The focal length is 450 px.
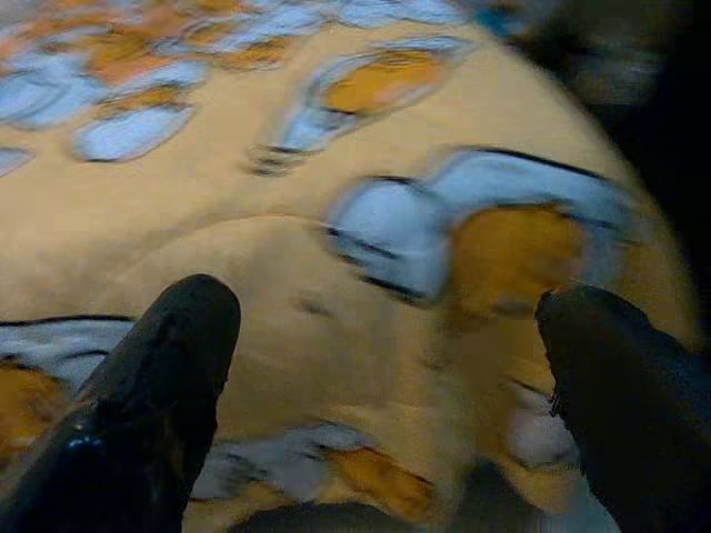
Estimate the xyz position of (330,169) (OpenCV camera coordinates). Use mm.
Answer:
(-19, -76, 366)

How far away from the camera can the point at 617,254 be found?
36.7cm

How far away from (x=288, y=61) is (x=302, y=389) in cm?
36.5

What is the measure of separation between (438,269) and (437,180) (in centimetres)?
6.9

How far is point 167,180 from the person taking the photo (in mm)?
385

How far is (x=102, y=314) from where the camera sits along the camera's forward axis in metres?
0.355

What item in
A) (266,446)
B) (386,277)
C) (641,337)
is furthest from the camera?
(266,446)

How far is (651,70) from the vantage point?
0.862m

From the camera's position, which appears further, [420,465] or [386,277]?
[420,465]

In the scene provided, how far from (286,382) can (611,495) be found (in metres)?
0.305

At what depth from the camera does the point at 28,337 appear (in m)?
0.361

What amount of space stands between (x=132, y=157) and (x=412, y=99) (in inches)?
10.42

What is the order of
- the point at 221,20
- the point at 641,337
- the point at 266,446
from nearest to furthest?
1. the point at 641,337
2. the point at 266,446
3. the point at 221,20

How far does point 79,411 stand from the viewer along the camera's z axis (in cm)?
5.8

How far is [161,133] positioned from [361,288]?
261 mm

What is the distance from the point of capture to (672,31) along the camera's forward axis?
795 millimetres

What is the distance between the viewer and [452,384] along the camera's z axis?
404 mm

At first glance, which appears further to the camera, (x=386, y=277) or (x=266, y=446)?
(x=266, y=446)

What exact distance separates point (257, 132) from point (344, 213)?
0.430 ft

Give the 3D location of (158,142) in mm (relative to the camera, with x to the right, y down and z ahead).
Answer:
(-188, -115, 431)

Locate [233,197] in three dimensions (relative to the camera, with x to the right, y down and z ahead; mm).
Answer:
(-97, -53, 364)

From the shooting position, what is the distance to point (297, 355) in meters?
0.352

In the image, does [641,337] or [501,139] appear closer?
[641,337]
